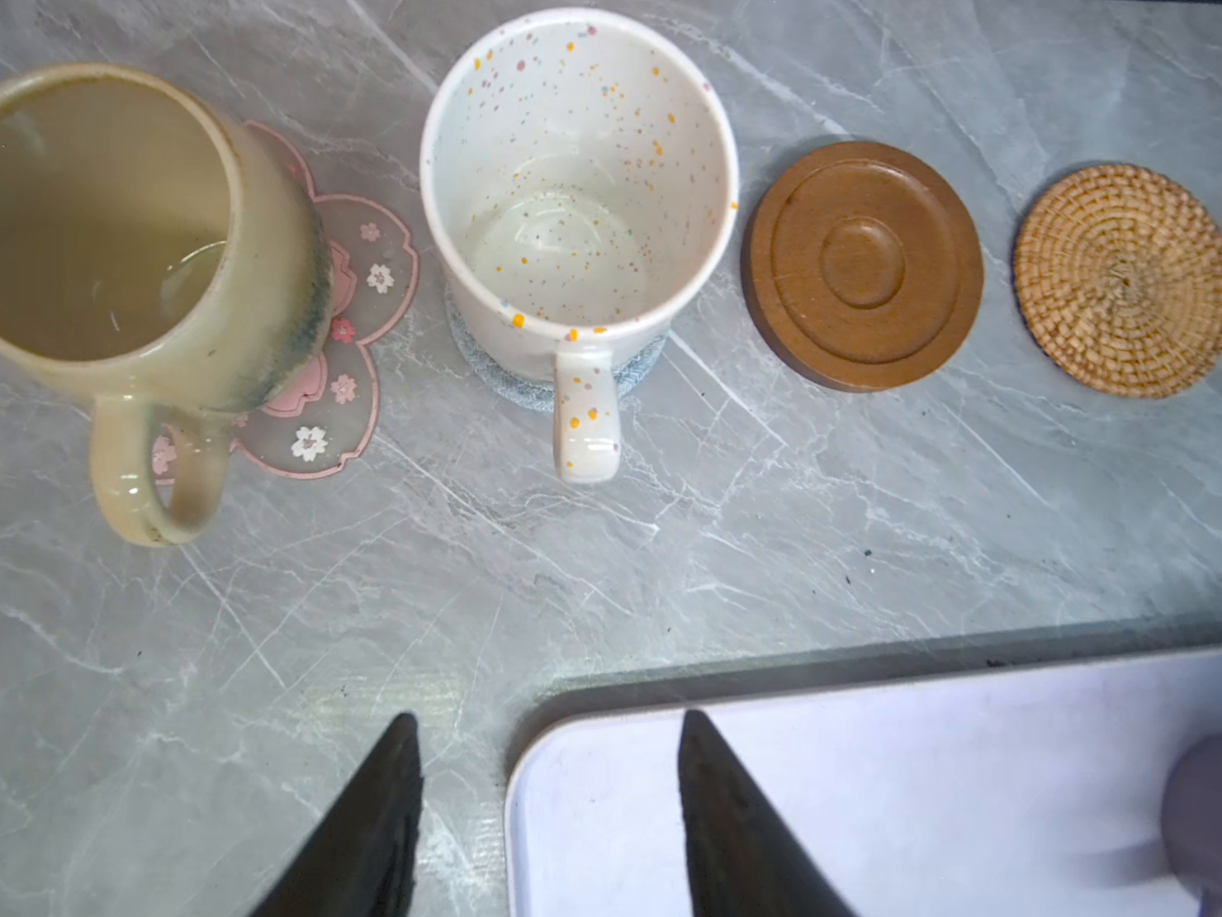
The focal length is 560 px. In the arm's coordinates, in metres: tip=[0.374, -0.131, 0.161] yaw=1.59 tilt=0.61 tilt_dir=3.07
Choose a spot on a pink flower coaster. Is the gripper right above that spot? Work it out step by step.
Pink flower coaster: at (361, 285)
Where the gripper would land: (525, 605)
Gap right in the picture ≈ -0.073 m
Gap up in the picture ≈ 0.131 m
Picture right, in the arm's axes = (cos(yaw), sin(yaw)) = (cos(1.59), sin(1.59)) = (-0.019, 1.000)
Picture up, in the arm's axes = (-sin(yaw), cos(yaw)) = (-1.000, -0.019)
Move = gap right · picture right + gap up · picture up = -0.073 · (-0.019, 1.000) + 0.131 · (-1.000, -0.019) = (-0.130, -0.075) m
Goal = tip + move = (0.374, -0.131) + (-0.130, -0.075) = (0.244, -0.206) m
Length of the move = √((-0.130)² + (-0.075)²) = 0.150 m
Lined up (within 0.02 m)? 0.150 ≥ 0.02, so no
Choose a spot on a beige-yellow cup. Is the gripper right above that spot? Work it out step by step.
Beige-yellow cup: at (86, 216)
Where the gripper would land: (525, 605)
Gap right in the picture ≈ -0.152 m
Gap up in the picture ≈ 0.132 m
Picture right, in the arm's axes = (cos(yaw), sin(yaw)) = (cos(1.59), sin(1.59)) = (-0.019, 1.000)
Picture up, in the arm's axes = (-sin(yaw), cos(yaw)) = (-1.000, -0.019)
Move = gap right · picture right + gap up · picture up = -0.152 · (-0.019, 1.000) + 0.132 · (-1.000, -0.019) = (-0.129, -0.155) m
Goal = tip + move = (0.374, -0.131) + (-0.129, -0.155) = (0.245, -0.286) m
Length of the move = √((-0.129)² + (-0.155)²) = 0.202 m
Lined up (within 0.02 m)? 0.202 ≥ 0.02, so no
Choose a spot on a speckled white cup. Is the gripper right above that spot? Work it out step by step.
Speckled white cup: at (575, 182)
Where the gripper would land: (525, 605)
Gap right in the picture ≈ 0.020 m
Gap up in the picture ≈ 0.167 m
Picture right, in the arm's axes = (cos(yaw), sin(yaw)) = (cos(1.59), sin(1.59)) = (-0.019, 1.000)
Picture up, in the arm's axes = (-sin(yaw), cos(yaw)) = (-1.000, -0.019)
Move = gap right · picture right + gap up · picture up = 0.020 · (-0.019, 1.000) + 0.167 · (-1.000, -0.019) = (-0.167, 0.017) m
Goal = tip + move = (0.374, -0.131) + (-0.167, 0.017) = (0.207, -0.114) m
Length of the move = √((-0.167)² + 0.017²) = 0.168 m
Lined up (within 0.02 m)? 0.168 ≥ 0.02, so no
